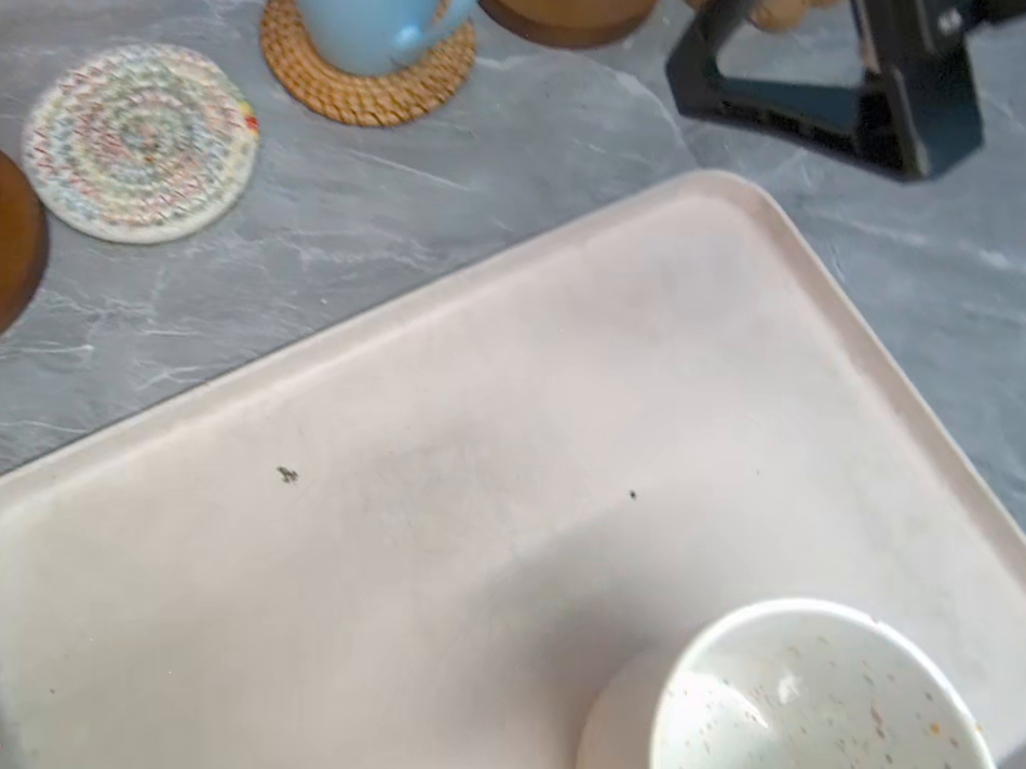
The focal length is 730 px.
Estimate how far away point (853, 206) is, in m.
0.362
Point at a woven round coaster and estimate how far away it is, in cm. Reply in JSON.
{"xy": [143, 134], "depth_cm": 33.7}
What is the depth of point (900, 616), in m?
0.292
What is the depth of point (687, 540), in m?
0.296
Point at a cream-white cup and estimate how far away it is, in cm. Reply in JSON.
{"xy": [784, 751], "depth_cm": 26.0}
